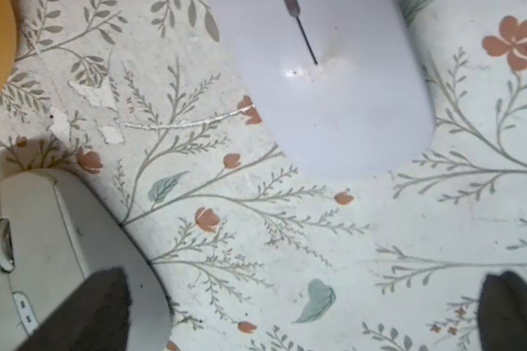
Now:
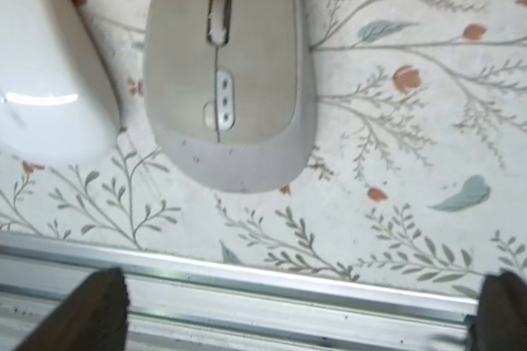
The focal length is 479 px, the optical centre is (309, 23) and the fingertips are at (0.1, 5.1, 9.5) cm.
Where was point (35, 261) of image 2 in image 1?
out of view
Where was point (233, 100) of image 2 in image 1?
[34, 315]
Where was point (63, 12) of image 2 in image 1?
out of view
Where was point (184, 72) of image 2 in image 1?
out of view
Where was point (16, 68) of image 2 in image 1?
out of view
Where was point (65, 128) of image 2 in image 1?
out of view
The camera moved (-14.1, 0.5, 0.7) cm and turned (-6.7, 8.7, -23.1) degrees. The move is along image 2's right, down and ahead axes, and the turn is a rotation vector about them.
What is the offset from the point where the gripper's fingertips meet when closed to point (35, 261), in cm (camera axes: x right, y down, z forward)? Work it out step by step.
Match in image 1: out of view, so can't triangulate
Depth by eye ≈ 28.0 cm
Right of the camera ≈ -15.9 cm
Down from the camera ≈ 13.0 cm
Offset = (right, down, depth) - fingertips = (-15.9, 13.0, 28.0) - (0.1, 5.1, 9.5) = (-16.0, 7.9, 18.5) cm
Between the fingers? no
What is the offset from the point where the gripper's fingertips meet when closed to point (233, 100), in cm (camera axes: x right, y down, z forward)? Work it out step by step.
Match in image 1: (34, 315)
Lens distortion: small
With the camera's turn undone = (34, 315) rotated by (6.7, -8.7, 23.1) degrees = (-146, 123)
Disparity in x = -146 - 233 = -379 px
Pixels from centre = -146 - 309 = -455 px
Depth = (focal length × move right - pixels from centre × move ahead) / disparity = (479 × (-14.1) - (-455) × 0.7) / (-379) = (-6753.9 - (-318.5)) / (-379) = -6435.4 / (-379) = 17.0 cm
Right of the camera ≈ -2.7 cm
Down from the camera ≈ 2.5 cm
Offset = (right, down, depth) - fingertips = (-2.7, 2.5, 17.0) - (0.1, 5.1, 9.5) = (-2.8, -2.6, 7.5) cm
Between the fingers? no
